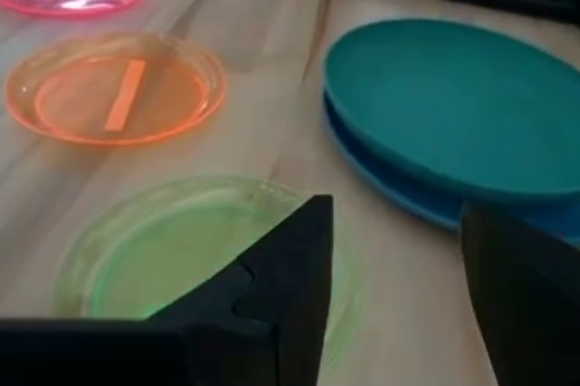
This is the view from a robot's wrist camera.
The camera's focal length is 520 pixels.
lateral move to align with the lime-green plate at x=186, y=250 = Left by 0.109 m.
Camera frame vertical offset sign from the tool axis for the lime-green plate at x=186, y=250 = Down.
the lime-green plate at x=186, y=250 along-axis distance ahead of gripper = 0.164 m.
